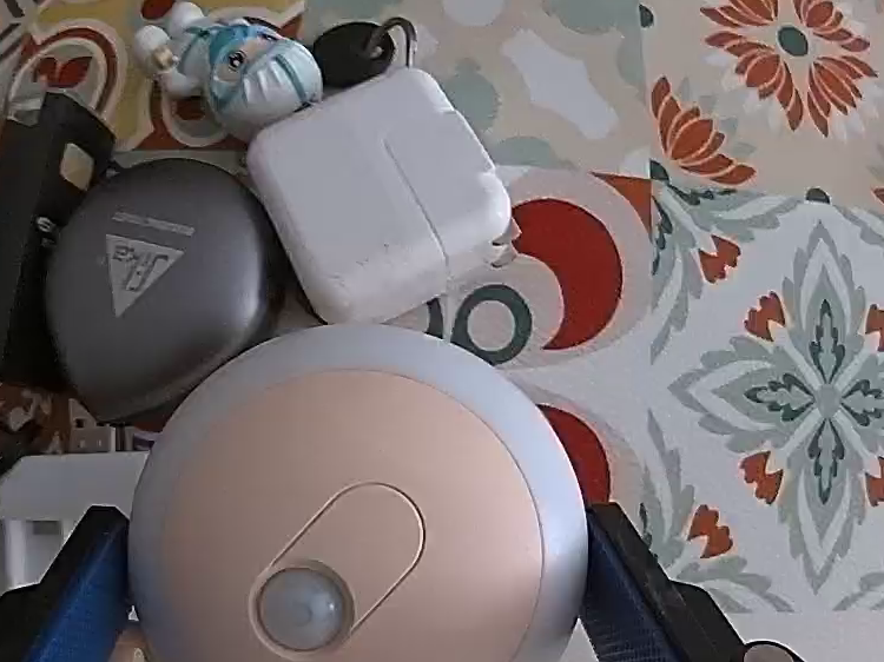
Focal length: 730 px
Give me the width of the white charger cube seen at (384, 200), please. (in millimeters) Return JSON.
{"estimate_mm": 44}
Please tell me the depth of the white charger cube seen at (384, 200) as seen from the camera. (in millimeters) Return JSON.
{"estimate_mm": 139}
